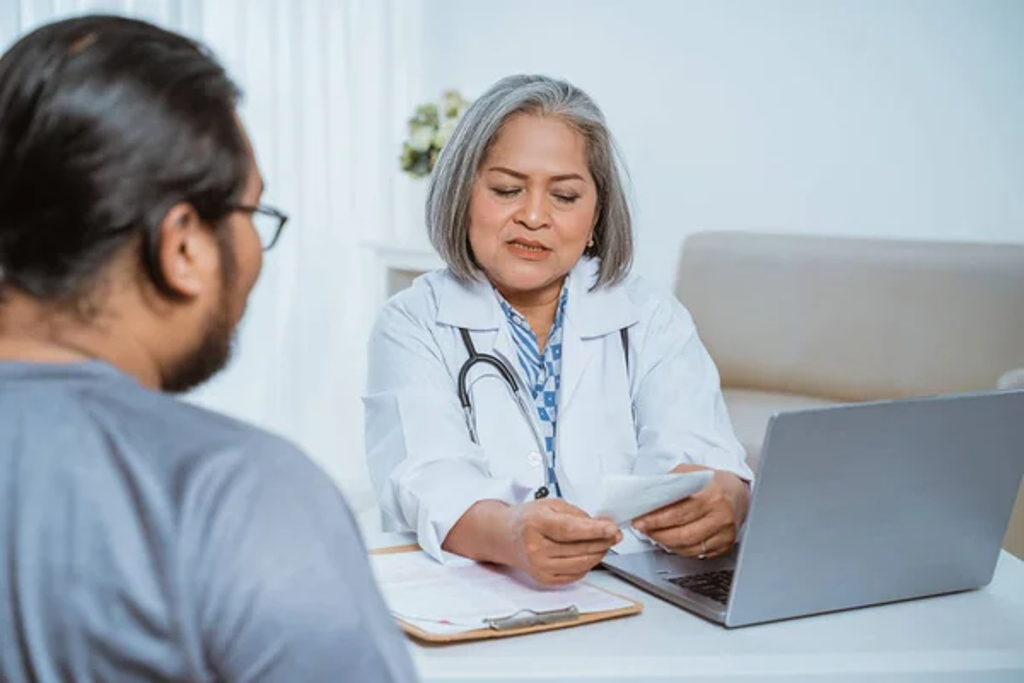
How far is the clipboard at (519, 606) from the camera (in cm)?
130.8
